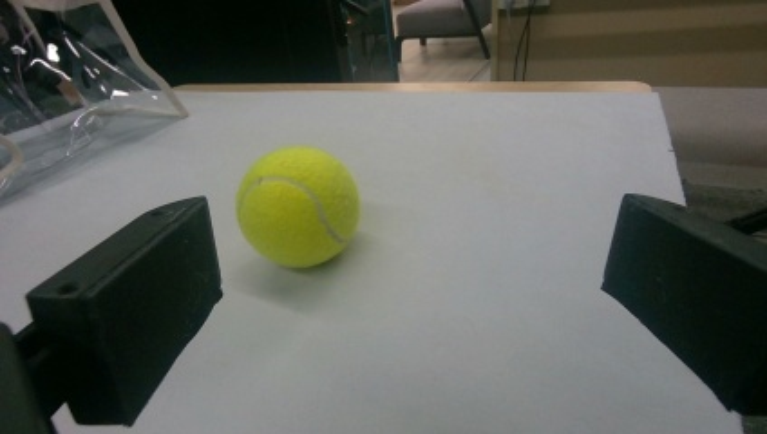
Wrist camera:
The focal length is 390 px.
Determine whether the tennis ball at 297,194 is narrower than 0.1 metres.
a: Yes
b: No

a: Yes

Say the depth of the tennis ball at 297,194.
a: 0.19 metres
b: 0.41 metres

a: 0.19 metres

